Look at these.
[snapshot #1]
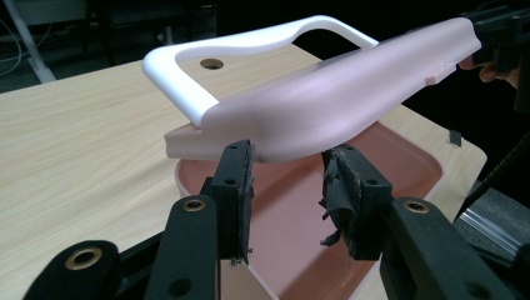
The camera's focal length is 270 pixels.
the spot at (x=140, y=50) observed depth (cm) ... 174.8
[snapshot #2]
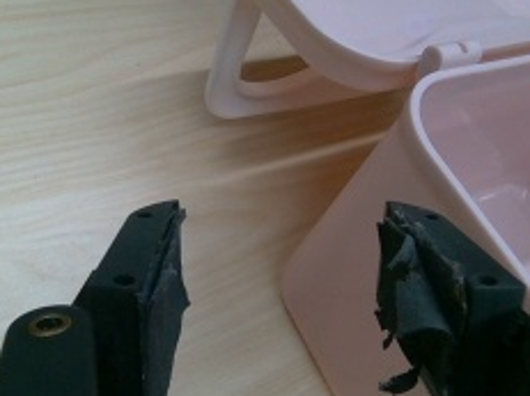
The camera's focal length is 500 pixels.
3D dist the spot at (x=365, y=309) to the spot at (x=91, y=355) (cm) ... 13.8
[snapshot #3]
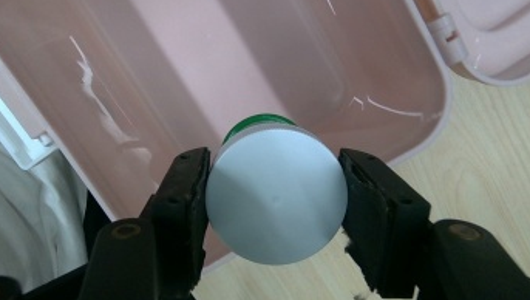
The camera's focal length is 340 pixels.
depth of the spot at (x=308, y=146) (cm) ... 8.8
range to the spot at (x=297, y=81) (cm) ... 26.2
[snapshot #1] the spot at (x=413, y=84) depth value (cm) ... 16.9
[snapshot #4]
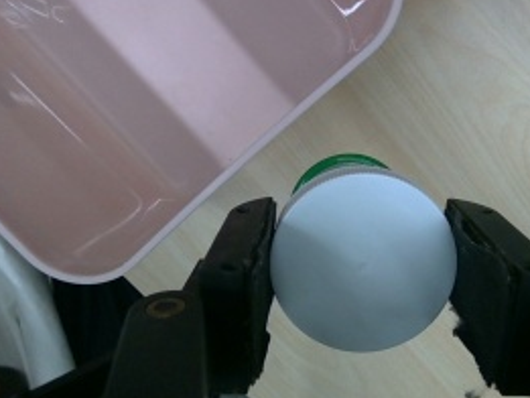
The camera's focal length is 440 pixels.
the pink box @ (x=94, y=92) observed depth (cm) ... 27.6
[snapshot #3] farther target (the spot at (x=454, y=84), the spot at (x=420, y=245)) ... spot at (x=454, y=84)
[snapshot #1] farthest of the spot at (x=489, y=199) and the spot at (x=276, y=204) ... spot at (x=489, y=199)
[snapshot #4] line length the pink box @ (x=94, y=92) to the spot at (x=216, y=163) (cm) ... 8.3
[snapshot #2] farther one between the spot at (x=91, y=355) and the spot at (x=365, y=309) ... spot at (x=365, y=309)
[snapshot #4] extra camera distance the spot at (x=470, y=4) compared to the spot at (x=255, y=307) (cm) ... 16.8
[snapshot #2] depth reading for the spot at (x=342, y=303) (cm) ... 19.6
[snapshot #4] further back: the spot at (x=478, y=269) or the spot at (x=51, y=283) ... spot at (x=51, y=283)
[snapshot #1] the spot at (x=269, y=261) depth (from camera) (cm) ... 30.1
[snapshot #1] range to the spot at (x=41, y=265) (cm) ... 26.4
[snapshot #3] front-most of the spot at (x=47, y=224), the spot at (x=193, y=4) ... spot at (x=193, y=4)
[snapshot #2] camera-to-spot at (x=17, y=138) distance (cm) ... 24.1
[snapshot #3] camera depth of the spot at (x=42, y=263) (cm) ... 28.5
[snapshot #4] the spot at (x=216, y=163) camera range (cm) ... 27.1
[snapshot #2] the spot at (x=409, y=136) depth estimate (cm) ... 14.3
